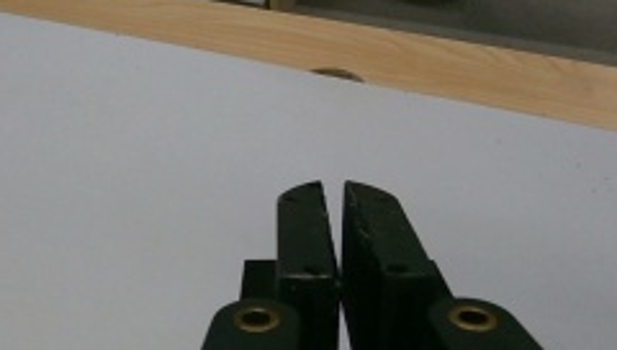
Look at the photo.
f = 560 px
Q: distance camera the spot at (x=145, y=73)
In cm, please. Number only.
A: 34.2
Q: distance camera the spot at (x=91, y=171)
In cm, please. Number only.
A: 28.1
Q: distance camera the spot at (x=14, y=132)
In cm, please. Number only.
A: 30.4
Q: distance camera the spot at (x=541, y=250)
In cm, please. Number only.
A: 24.3
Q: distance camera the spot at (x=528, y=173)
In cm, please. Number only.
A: 27.6
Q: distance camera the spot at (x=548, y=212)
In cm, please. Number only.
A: 25.8
